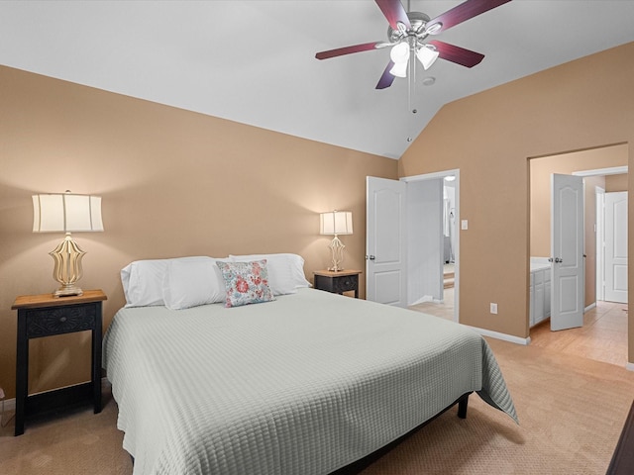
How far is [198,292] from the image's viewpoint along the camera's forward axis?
101 inches

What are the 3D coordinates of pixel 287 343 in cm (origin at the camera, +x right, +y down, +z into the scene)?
(-16, 56, 171)

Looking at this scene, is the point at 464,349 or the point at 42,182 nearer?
the point at 464,349

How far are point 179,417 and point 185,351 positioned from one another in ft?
1.90

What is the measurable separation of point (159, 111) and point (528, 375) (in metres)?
4.02

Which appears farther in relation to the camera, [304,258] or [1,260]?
[304,258]

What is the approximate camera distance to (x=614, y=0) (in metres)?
2.50

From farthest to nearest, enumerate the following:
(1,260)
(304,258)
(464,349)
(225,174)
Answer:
1. (304,258)
2. (225,174)
3. (1,260)
4. (464,349)

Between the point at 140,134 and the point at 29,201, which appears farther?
the point at 140,134

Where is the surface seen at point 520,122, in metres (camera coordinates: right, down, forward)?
(2.29, -1.30, 3.63)

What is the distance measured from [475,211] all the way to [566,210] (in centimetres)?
119

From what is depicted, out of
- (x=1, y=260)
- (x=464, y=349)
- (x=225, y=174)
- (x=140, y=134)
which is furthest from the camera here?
(x=225, y=174)

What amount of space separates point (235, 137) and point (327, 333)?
93.5 inches

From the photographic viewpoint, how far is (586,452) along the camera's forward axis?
6.06ft

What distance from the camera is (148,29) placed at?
2.40 m

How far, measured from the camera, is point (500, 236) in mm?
3809

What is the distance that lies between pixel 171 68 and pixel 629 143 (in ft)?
13.5

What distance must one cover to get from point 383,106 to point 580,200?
9.61 ft

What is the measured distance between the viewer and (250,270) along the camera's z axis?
273 centimetres

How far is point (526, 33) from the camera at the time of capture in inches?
115

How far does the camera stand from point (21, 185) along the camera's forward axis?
7.64 feet

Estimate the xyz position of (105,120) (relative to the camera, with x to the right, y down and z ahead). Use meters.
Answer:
(-1.73, -0.96, 2.64)

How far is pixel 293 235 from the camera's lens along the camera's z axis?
3855mm
